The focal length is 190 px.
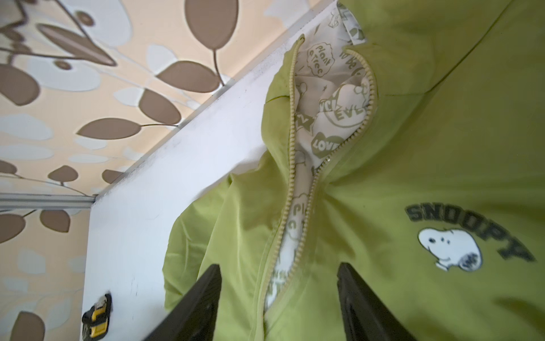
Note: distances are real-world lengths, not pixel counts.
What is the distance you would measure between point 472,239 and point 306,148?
124 millimetres

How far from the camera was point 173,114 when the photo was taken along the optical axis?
0.416 metres

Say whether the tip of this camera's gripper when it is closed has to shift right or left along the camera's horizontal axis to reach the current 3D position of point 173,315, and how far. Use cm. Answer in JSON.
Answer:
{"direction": "left", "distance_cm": 3.4}

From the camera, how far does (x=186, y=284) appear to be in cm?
25.6

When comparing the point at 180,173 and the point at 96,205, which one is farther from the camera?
the point at 96,205

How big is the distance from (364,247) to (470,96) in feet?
0.433

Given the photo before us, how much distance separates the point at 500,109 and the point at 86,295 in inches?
34.70

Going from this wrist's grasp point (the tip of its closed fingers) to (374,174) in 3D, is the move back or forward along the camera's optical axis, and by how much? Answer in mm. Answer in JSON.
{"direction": "forward", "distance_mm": 67}

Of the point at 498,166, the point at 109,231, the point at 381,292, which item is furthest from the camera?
the point at 109,231

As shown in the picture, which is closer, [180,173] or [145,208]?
[180,173]

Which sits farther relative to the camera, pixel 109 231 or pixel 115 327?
pixel 109 231

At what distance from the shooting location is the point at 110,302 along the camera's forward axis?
0.447m

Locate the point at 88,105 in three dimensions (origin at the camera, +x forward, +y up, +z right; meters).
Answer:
(0.346, 0.102, -0.347)

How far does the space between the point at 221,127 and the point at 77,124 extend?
302 mm

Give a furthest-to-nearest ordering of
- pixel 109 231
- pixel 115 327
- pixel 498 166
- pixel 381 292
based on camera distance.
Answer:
pixel 109 231 → pixel 115 327 → pixel 381 292 → pixel 498 166

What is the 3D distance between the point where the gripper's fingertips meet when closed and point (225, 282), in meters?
0.111

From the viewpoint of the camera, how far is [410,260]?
0.460ft

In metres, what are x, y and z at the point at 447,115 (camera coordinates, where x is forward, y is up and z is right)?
(0.145, 0.036, 0.127)

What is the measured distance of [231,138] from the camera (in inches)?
12.50

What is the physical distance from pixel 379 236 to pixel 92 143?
1.926ft

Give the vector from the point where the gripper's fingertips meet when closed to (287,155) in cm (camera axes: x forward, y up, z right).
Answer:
(7.4, 5.9, 0.9)

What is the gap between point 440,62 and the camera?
157mm

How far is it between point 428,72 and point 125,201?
64.2 cm

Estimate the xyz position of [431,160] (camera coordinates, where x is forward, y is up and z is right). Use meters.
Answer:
(0.140, 0.003, 0.111)

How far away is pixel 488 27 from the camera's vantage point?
149mm

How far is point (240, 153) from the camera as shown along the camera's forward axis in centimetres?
30.1

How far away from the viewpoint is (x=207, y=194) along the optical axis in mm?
288
